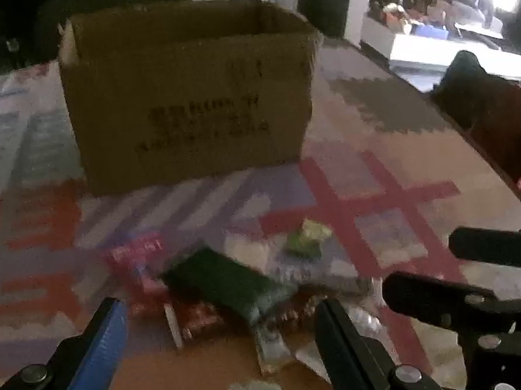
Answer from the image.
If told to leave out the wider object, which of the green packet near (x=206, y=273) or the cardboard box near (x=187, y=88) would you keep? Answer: the green packet
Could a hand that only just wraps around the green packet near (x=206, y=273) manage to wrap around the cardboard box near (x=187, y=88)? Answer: no
